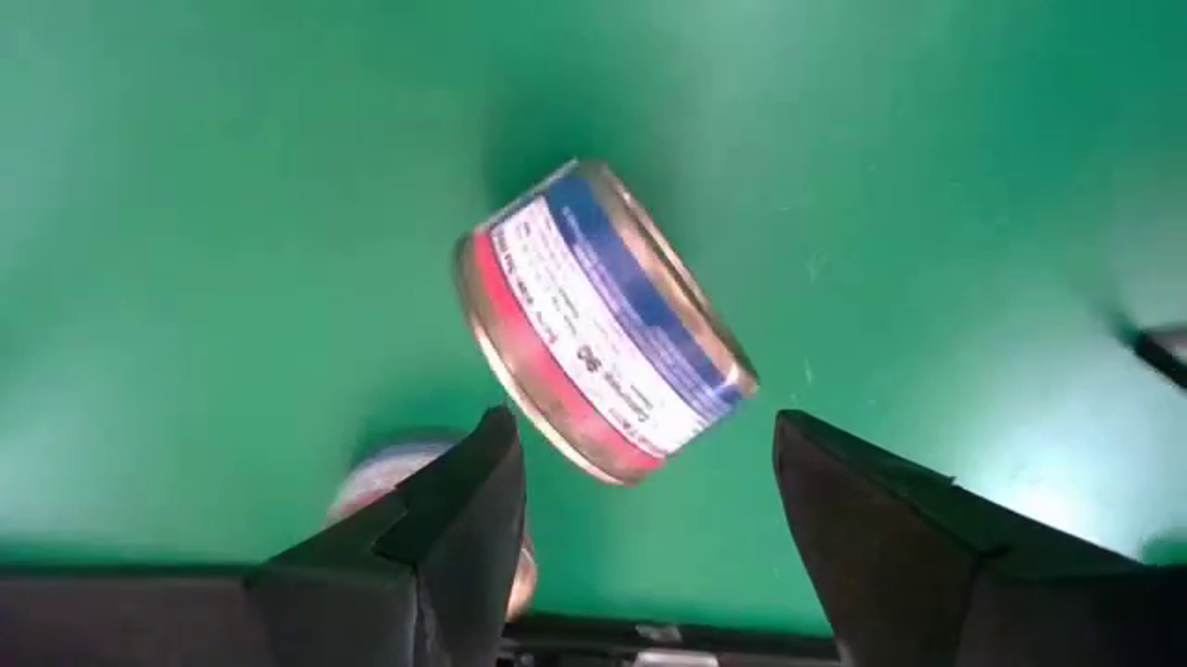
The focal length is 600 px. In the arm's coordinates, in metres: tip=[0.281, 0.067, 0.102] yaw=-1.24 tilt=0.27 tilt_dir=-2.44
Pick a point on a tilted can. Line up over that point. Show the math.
Tilted can: pixel (603, 319)
Where the gripper would land: (644, 382)
Gap right in the image ≈ -0.007 m
Gap up in the image ≈ 0.012 m
Image right, in the arm's axes = (cos(yaw), sin(yaw)) = (cos(-1.24), sin(-1.24)) = (0.325, -0.946)
Image up, in the arm's axes = (-sin(yaw), cos(yaw)) = (0.946, 0.325)
Move = gap right × image right + gap up × image up = -0.007 × (0.325, -0.946) + 0.012 × (0.946, 0.325) = (0.009, 0.011) m
Goal = tip + move = (0.281, 0.067) + (0.009, 0.011) = (0.290, 0.078) m
Length of the move = √(0.009² + 0.011²) = 0.014 m
Lined up already (within 0.02 m)? 0.014 < 0.02, so yes
